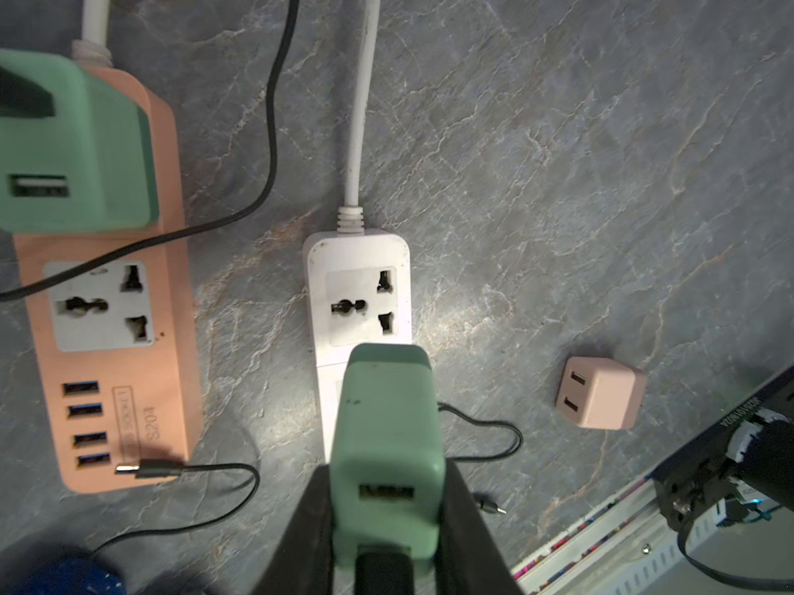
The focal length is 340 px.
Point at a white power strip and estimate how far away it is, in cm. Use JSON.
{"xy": [355, 266], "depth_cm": 15.5}
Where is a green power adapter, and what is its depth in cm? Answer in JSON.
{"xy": [66, 172], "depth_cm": 8.6}
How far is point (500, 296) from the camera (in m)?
0.215
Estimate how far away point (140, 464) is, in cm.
14.9
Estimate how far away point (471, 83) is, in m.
0.183
